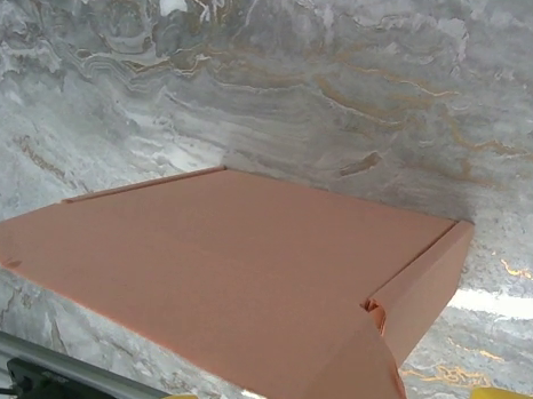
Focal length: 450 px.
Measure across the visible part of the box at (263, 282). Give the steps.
Real span ≈ 15.9 cm
Opposite edges: (54, 204), (418, 341)
Apparent span = √((418 − 54)² + (341 − 204)²) = 389 px
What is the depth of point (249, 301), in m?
0.128
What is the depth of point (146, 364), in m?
0.385
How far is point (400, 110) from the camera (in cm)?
20.7
